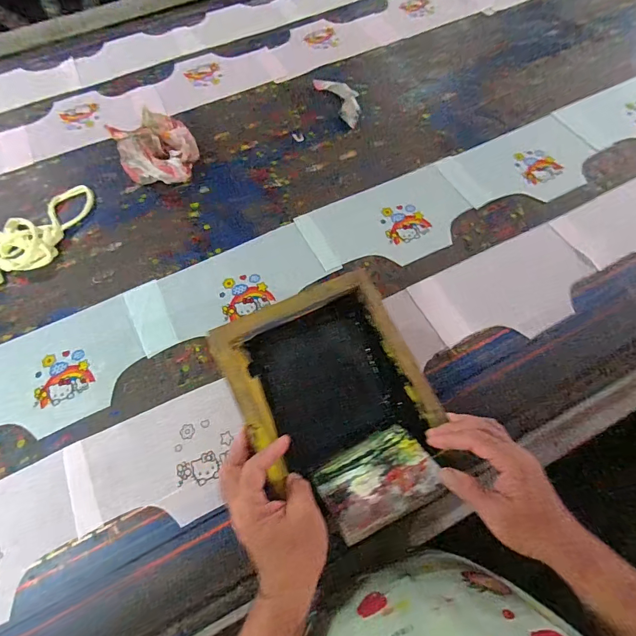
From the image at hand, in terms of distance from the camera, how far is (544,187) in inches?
26.60

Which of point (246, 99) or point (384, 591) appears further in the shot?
point (246, 99)

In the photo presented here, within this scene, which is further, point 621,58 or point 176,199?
point 621,58

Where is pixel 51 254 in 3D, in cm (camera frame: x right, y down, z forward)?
(-43.7, -10.4, 62.2)

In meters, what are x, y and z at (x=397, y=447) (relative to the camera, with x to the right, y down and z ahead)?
(0.094, 0.154, 0.452)

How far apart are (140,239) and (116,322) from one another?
156 millimetres

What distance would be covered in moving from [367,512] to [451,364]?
0.796 feet

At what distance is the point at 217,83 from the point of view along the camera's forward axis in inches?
31.94

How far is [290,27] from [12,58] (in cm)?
75.1

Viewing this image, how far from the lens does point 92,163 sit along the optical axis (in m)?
0.714

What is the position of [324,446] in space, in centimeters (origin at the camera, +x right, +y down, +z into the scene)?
(0.9, 16.3, 48.5)

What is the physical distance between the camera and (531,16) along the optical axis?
933mm

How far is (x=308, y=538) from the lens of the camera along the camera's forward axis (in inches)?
14.83

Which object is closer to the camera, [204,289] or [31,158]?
[204,289]

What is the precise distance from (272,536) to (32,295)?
526mm

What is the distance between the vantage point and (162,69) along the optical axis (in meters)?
0.831

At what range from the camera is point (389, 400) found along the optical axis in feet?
1.651

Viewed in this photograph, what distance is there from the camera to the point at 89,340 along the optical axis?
1.854 ft

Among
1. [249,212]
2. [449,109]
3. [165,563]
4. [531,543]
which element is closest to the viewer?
[531,543]

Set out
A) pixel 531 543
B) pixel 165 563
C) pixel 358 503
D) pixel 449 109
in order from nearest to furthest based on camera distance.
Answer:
pixel 531 543, pixel 358 503, pixel 165 563, pixel 449 109

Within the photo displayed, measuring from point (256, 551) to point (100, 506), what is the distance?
231 mm

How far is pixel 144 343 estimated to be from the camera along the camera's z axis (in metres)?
0.557

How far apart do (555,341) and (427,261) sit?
0.222 meters
